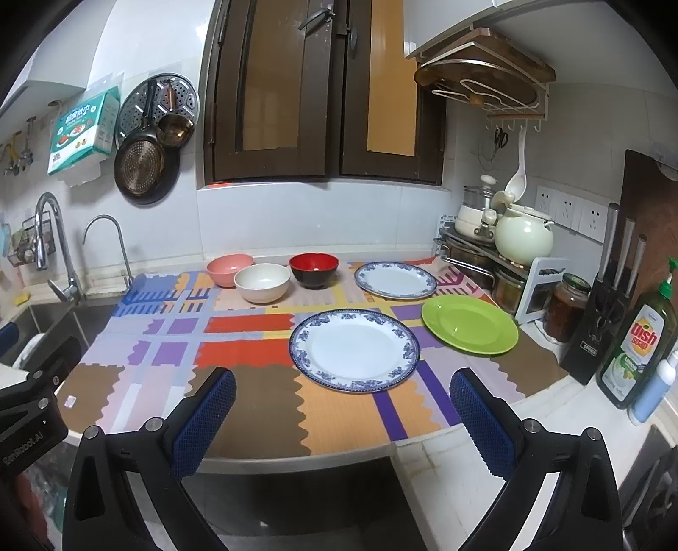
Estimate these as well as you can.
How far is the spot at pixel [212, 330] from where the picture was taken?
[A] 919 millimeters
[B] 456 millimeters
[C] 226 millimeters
B

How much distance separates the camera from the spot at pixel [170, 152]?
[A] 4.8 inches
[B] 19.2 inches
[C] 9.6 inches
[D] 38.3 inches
B

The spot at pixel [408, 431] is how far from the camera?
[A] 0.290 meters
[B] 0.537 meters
A

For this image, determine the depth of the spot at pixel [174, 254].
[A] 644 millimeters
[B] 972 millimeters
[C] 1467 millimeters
A

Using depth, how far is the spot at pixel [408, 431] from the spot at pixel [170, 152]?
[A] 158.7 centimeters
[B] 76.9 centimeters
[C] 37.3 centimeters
B

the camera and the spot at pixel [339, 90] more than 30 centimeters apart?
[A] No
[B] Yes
B

